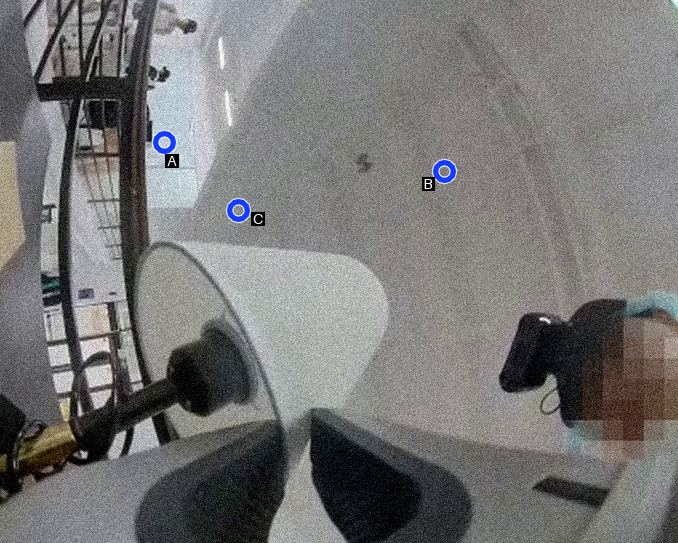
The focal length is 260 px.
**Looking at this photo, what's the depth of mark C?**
about 4.42 metres

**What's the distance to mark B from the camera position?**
about 2.35 metres

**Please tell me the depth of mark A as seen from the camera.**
about 3.86 metres

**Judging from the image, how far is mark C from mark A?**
about 1.98 metres

